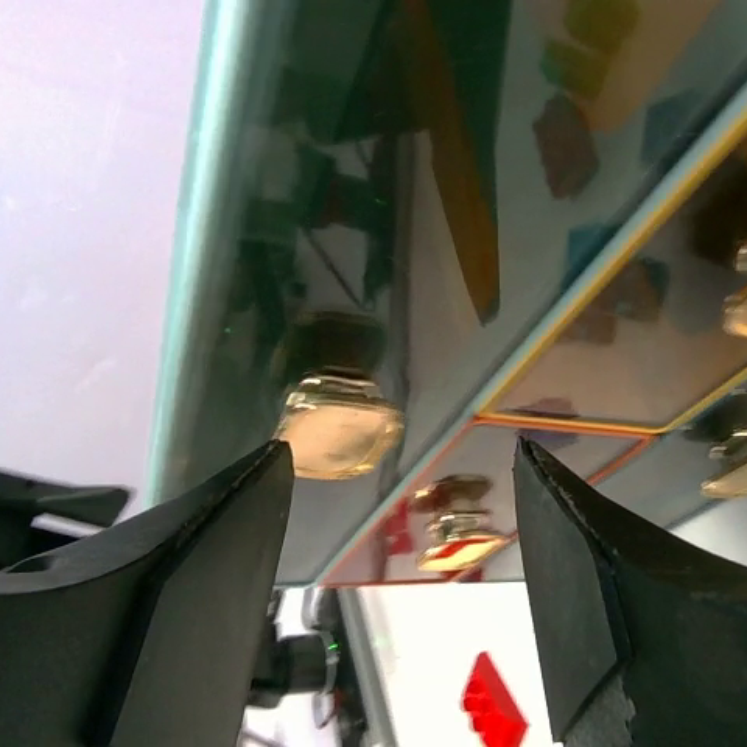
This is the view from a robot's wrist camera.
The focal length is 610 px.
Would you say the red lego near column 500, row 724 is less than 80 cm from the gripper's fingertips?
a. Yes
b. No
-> a
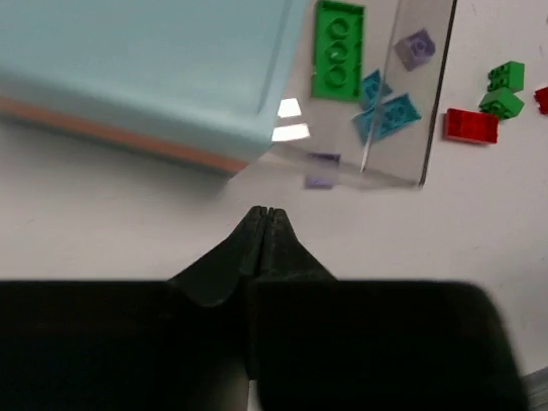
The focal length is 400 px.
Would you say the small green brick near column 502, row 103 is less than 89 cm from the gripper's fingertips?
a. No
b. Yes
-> b
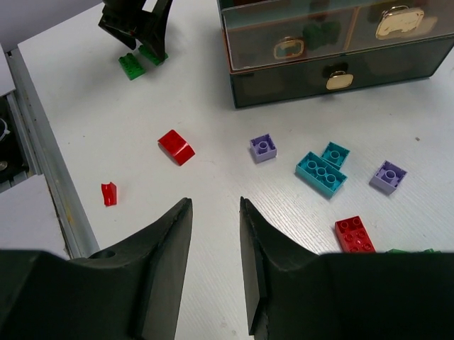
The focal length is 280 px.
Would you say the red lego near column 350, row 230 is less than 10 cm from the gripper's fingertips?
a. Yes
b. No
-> b
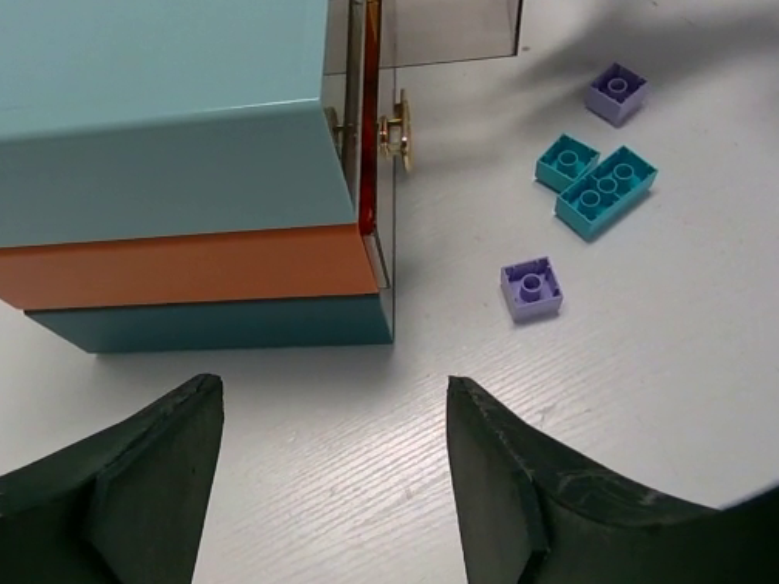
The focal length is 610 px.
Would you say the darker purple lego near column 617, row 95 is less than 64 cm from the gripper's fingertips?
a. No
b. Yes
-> b
